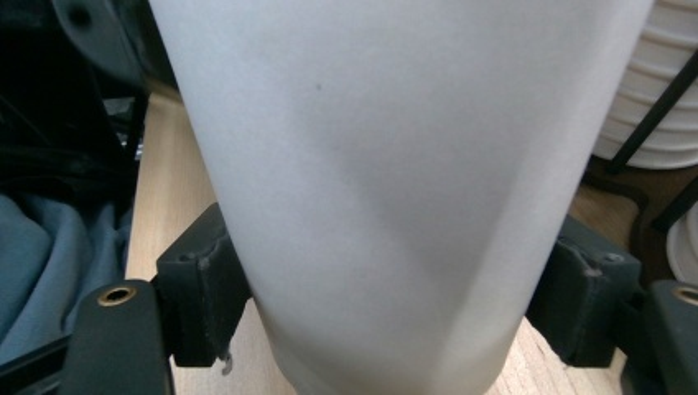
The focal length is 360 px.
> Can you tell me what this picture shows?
A close-up of a smooth white tapered object between two black gripper fingers, above a light wooden surface.
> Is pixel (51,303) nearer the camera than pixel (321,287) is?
no
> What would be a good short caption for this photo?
Gripper around a white object
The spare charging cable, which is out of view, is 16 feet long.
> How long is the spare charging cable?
16 feet
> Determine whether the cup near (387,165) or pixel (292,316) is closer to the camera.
the cup near (387,165)
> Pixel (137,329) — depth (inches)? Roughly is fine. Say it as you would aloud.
two inches
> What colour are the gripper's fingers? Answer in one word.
Black
